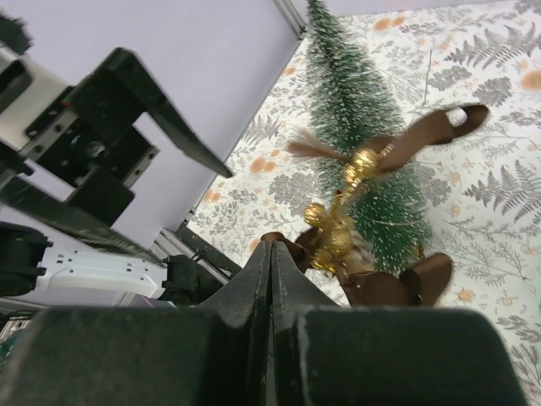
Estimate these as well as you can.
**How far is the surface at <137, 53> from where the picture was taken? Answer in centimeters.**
Approximately 75.3 cm.

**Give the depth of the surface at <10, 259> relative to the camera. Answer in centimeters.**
Approximately 45.8 cm.

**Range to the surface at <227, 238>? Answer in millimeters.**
Approximately 779 mm.

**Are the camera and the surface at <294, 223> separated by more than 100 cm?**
No.

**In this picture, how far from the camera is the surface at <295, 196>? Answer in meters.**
Approximately 0.716 m.

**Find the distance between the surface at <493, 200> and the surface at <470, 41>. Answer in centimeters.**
Approximately 34.4 cm.

